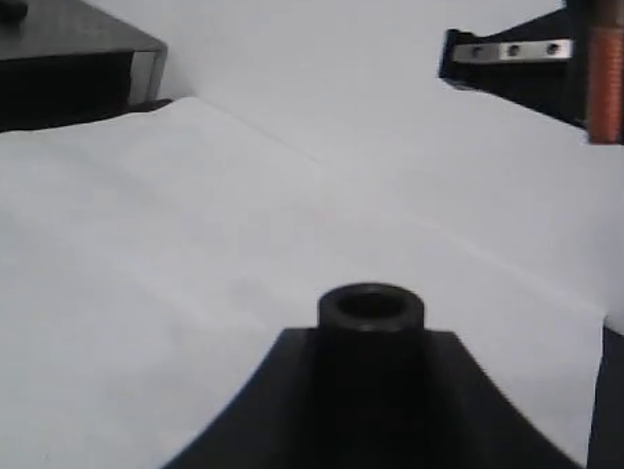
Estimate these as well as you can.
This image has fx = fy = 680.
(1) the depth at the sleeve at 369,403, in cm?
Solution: Roughly 10.5 centimeters.
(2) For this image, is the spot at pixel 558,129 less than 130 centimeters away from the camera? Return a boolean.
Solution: True
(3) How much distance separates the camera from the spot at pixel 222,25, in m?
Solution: Roughly 0.787 meters from the viewpoint.
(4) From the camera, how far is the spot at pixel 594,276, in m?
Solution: 0.713 meters.
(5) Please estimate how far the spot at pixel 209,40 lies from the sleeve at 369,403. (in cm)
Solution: It's about 75.3 centimeters.
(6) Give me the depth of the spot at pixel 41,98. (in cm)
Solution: 70.5 centimeters from the camera.
